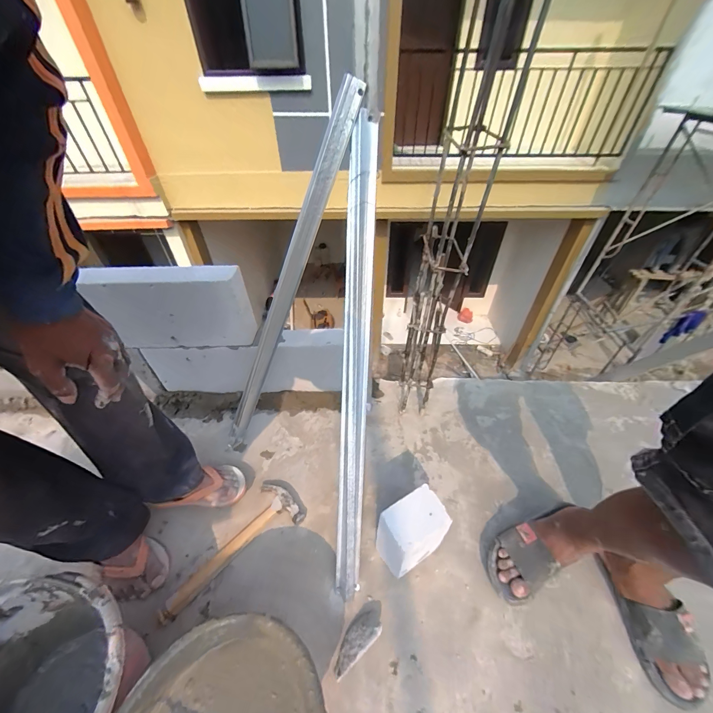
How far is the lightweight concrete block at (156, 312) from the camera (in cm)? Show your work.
Edges: (86, 299), (249, 297)
Actual size ~ 42.3 cm
Apparent size = sqrt((249 - 86)**2 + (299 - 297)**2) = 163 px
Focal length ~ 310 px
Depth = focal length * actual size / apparent size = 310 * 42.3 / 163 = 80.4 cm
